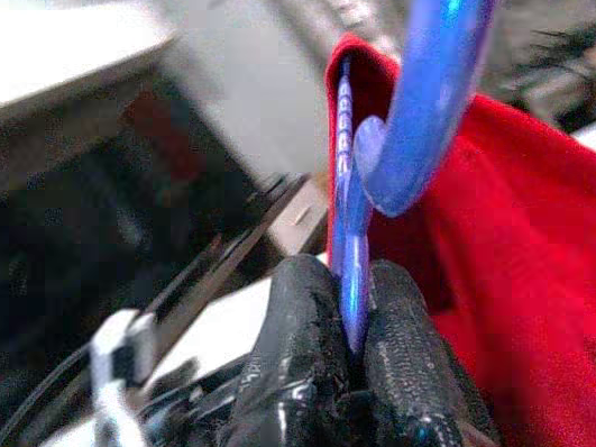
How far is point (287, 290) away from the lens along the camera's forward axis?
0.238ft

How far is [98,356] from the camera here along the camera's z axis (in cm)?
30.5

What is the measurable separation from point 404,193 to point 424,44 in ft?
0.062

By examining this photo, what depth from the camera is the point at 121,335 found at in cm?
30.6

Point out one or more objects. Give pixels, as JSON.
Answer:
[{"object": "red garment", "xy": [532, 282]}, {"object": "blue hanger", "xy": [357, 237]}]

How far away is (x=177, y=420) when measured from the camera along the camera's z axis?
0.281 m

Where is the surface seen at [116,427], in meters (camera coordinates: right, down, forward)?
(-0.114, 0.128, 0.282)

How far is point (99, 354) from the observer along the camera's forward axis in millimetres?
304

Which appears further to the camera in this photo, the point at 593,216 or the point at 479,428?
the point at 593,216

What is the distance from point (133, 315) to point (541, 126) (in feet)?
0.919

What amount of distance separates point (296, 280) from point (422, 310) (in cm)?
2.1

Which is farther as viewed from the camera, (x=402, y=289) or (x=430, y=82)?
(x=402, y=289)

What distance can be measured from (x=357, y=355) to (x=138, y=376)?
0.918ft

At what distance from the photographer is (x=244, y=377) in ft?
0.204

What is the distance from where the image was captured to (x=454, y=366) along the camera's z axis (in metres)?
0.067

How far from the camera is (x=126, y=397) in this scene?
296 millimetres

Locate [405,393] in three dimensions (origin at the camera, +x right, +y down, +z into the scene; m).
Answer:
(0.014, 0.022, 0.059)

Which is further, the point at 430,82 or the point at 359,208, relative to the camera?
the point at 359,208
